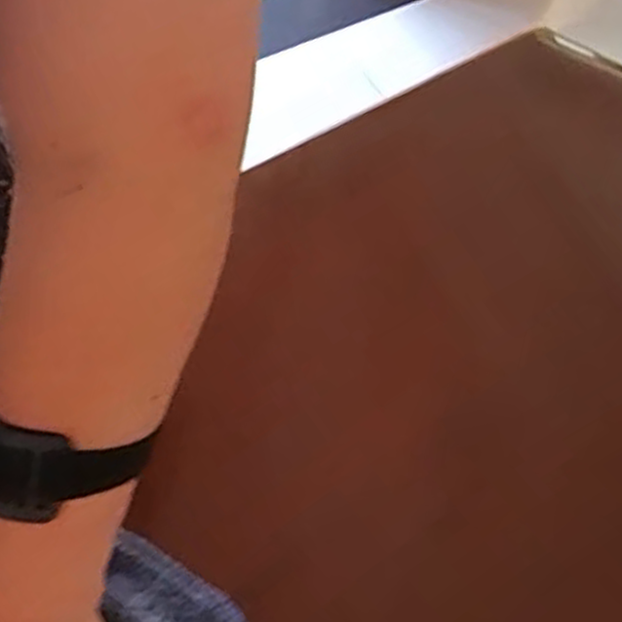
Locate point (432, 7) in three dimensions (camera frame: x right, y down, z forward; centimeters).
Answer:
(26.8, -67.2, 167.2)

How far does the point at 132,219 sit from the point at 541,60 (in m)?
0.476

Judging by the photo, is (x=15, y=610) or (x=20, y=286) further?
(x=15, y=610)

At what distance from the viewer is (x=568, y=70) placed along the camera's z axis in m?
0.602

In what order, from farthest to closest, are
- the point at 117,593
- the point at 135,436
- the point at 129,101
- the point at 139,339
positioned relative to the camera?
the point at 117,593 → the point at 135,436 → the point at 139,339 → the point at 129,101

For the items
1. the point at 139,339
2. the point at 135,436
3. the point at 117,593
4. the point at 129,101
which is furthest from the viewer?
the point at 117,593

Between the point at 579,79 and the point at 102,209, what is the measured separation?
0.473 m

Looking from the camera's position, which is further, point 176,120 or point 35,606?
point 35,606

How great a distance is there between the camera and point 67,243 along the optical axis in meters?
0.254

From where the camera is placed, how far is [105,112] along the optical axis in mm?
227

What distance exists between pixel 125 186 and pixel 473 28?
1.582 metres

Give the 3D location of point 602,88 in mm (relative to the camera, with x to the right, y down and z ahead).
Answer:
(227, -174, 588)

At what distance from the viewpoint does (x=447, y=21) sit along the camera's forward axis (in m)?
1.661

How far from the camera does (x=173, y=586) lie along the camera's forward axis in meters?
0.377

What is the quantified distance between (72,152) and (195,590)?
0.229 metres

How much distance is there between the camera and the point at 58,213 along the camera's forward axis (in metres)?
0.253

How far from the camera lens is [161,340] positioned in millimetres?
259

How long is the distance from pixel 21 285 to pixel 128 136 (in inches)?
3.04

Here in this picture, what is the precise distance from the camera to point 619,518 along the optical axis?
0.674 m

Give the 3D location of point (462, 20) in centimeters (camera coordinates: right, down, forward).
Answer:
(33.1, -63.4, 165.0)

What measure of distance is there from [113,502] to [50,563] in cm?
3.4

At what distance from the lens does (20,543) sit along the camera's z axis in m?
0.313

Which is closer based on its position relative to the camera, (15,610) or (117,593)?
(15,610)
